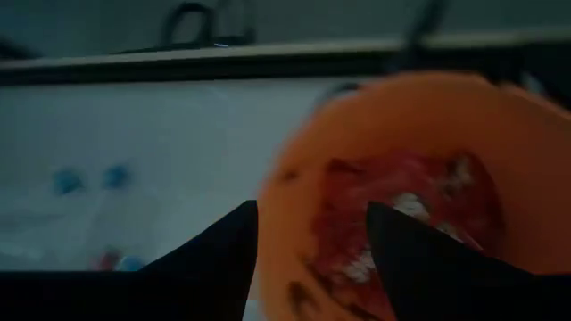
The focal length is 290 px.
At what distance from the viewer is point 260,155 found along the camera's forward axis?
31.4 cm

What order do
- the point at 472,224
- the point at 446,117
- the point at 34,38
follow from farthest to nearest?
the point at 34,38, the point at 472,224, the point at 446,117

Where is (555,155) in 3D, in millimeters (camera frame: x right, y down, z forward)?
(130, -3, 139)

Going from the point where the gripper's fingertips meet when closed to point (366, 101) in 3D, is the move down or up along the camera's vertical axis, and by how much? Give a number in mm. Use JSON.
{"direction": "up", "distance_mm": 52}

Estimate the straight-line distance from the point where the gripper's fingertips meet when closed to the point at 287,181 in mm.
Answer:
77

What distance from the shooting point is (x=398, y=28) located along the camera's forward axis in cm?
113.2

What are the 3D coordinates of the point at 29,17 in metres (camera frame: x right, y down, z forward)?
(-1.605, -0.903, 1.792)

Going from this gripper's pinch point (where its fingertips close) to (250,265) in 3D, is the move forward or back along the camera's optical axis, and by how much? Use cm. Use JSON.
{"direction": "back", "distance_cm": 1.8}

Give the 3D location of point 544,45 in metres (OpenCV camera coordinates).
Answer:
(0.213, -0.096, 0.237)

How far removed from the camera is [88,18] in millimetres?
1639

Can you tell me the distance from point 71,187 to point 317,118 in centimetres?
37.7

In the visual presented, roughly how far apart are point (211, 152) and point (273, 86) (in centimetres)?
10.3

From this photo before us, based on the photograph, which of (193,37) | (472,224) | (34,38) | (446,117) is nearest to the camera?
(446,117)

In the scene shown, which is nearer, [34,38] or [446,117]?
[446,117]

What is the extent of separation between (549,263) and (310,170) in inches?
5.88

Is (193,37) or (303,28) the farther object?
(193,37)

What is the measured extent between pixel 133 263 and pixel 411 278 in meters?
0.351

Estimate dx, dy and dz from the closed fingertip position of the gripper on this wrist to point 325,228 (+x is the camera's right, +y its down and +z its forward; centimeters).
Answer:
(2.1, 3.6, 12.9)

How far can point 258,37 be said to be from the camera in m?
1.307

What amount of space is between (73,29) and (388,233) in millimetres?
2171

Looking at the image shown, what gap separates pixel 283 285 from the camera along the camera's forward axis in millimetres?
186

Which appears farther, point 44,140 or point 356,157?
point 44,140

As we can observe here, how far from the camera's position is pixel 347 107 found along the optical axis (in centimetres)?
15.9

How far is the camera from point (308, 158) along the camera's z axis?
7.38 inches

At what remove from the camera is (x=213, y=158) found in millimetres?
330

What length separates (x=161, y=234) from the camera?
0.334 metres

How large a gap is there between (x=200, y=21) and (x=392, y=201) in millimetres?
1483
